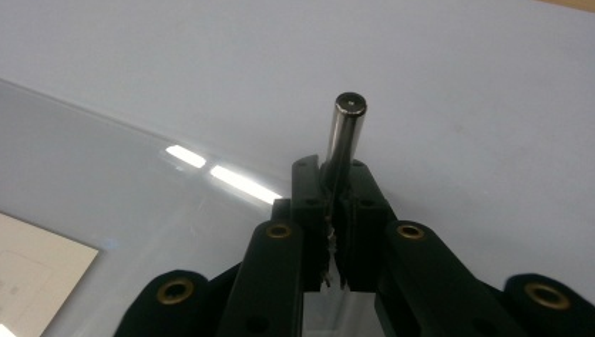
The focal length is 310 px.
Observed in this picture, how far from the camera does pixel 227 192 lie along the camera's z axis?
0.127m

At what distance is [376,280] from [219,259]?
0.194 feet

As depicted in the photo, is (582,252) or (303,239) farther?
(582,252)

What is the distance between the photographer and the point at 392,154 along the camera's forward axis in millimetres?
137

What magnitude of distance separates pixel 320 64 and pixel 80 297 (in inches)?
5.85

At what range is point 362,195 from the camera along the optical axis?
7.9cm

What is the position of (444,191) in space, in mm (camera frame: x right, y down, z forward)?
(60, 9, 126)

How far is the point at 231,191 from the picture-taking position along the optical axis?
12.7 cm

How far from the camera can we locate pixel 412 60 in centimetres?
17.0

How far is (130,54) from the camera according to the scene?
6.98 inches

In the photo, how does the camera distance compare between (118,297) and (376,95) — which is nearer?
(118,297)

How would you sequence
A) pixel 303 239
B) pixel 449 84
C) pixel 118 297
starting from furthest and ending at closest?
1. pixel 449 84
2. pixel 118 297
3. pixel 303 239

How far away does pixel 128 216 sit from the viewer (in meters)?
0.121

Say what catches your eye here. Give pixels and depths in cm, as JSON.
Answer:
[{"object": "thicker upright metal pin", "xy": [346, 130], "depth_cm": 7.3}]

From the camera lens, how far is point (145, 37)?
0.186m

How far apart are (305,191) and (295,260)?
2.5 cm

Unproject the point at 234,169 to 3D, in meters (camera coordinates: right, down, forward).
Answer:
(-0.027, 0.001, 0.133)

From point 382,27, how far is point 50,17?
8.37 inches
